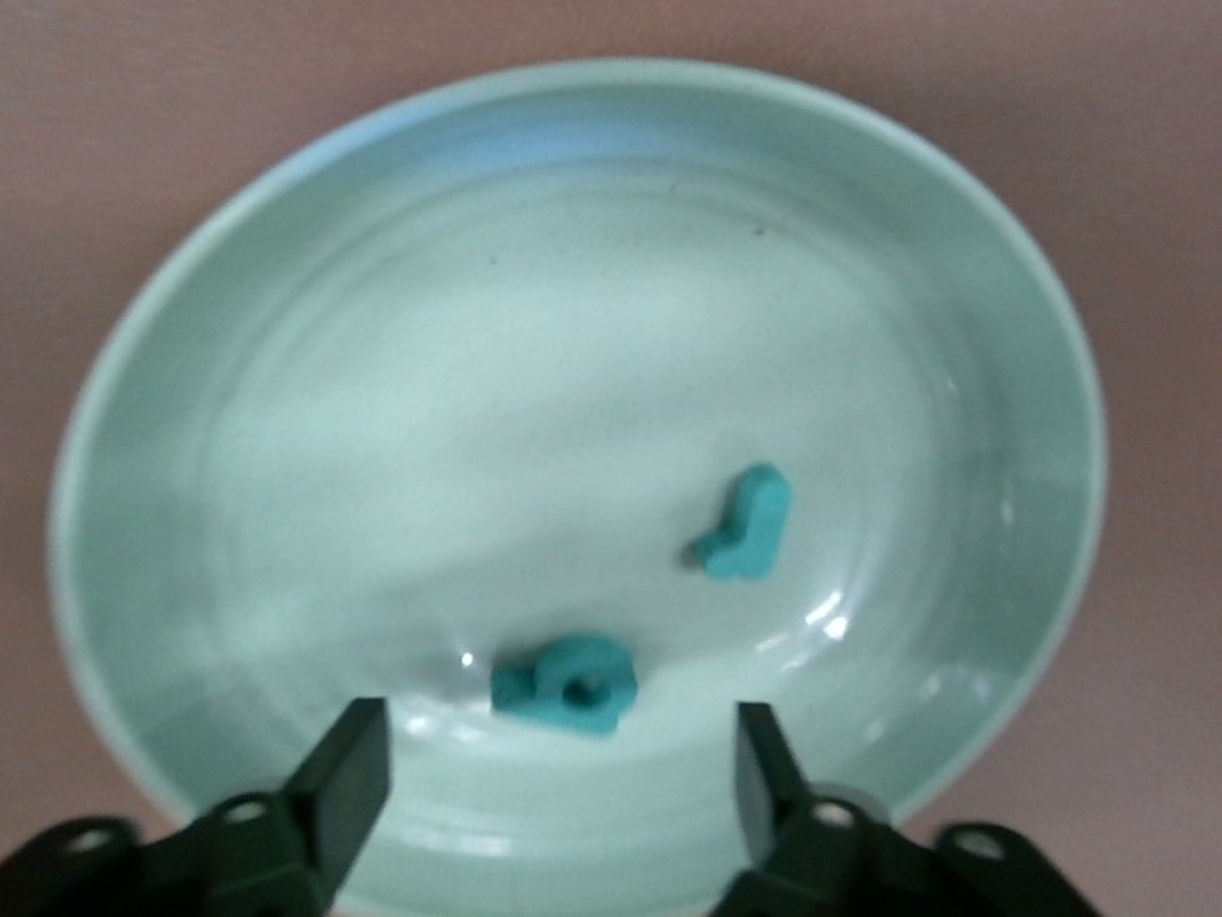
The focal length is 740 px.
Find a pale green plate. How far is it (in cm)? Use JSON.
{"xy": [210, 308], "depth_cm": 11.3}
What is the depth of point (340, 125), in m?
0.122
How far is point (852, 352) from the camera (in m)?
0.149
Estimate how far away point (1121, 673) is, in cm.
21.1
